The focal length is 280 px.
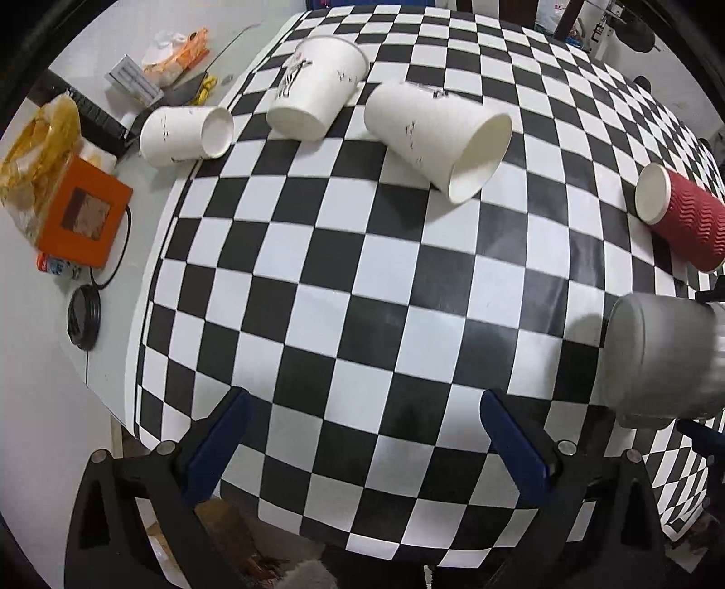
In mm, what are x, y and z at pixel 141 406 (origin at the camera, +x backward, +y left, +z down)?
(-188, 211, 95)

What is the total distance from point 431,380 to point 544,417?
0.09 m

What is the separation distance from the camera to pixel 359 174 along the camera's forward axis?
0.611ft

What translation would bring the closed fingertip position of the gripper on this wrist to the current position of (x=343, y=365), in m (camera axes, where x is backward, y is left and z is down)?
(-0.038, 0.013, 0.001)

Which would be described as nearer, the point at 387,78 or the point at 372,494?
the point at 372,494

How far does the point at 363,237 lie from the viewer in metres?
0.18

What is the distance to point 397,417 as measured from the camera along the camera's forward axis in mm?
159

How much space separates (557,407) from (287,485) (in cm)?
19.3

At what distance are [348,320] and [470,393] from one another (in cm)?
8.9

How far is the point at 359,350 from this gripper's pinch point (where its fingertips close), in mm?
39

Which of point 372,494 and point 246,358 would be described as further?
point 246,358

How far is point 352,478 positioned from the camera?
0.514 ft

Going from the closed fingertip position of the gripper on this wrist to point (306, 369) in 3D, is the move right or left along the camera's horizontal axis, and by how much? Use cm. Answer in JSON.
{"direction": "left", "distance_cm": 3.6}

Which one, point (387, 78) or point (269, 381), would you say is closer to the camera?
point (269, 381)

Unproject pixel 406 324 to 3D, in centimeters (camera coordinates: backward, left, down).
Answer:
(-16.7, -2.6, 1.1)

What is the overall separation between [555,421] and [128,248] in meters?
0.42

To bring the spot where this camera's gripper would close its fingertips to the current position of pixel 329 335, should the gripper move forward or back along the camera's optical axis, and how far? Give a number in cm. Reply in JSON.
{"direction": "forward", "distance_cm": 4.2}

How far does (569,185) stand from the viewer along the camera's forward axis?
0.16 meters

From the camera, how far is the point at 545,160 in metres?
0.17

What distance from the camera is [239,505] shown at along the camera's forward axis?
0.16 meters

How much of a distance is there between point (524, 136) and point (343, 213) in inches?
6.75

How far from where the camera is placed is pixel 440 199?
0.18m

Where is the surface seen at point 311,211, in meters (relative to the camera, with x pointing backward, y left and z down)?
(-0.187, 0.038, -0.068)

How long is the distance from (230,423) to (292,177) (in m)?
0.18

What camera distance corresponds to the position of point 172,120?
15.4 centimetres
